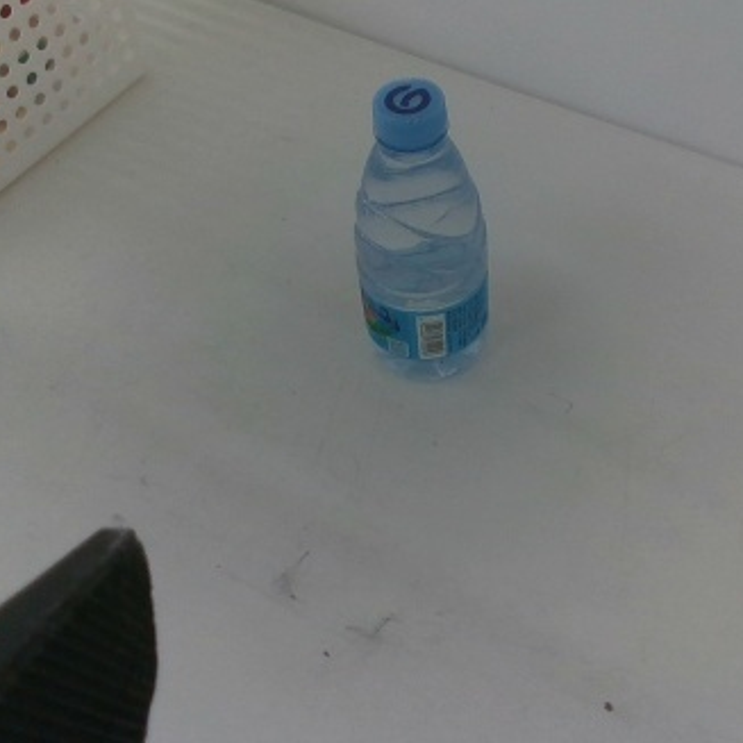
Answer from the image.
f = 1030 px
Q: Starting from the bottle at x=421, y=232, which way in the image do you go to reach the dustbin at x=23, y=28: up or down?
A: Up
Q: On the image's horizontal axis, does the bottle at x=421, y=232 fall left or right of the dustbin at x=23, y=28?
A: Right
Q: Is the bottle at x=421, y=232 too wide to grasp if the fingers open to 1.3 inches? Yes or no?
A: Yes
